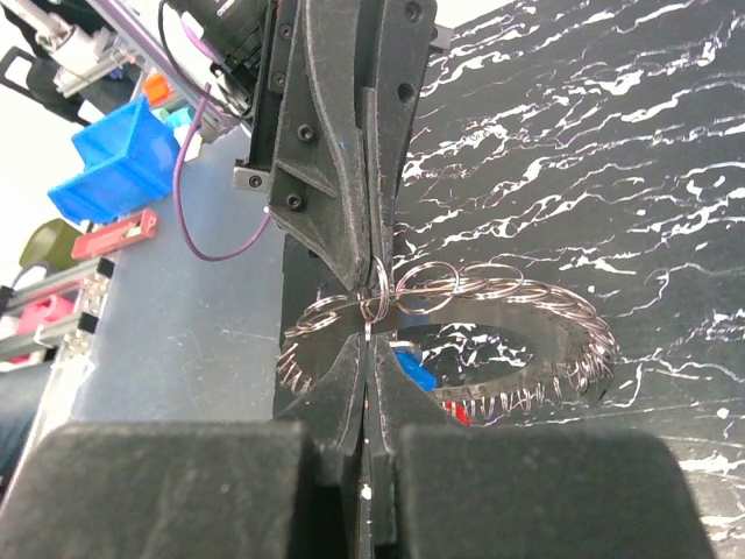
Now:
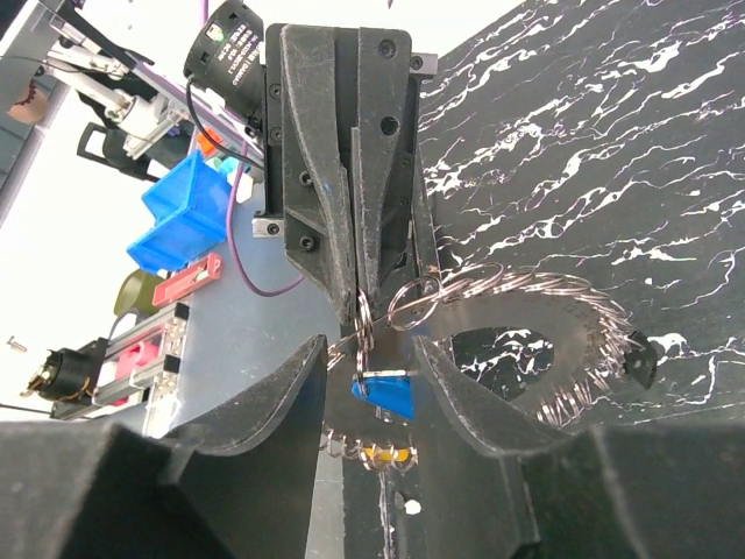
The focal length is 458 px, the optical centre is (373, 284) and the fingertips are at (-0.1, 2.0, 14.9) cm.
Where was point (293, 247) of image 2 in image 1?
[278, 204]
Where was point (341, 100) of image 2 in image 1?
[357, 57]
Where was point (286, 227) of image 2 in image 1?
[274, 182]
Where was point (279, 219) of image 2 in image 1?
[265, 172]
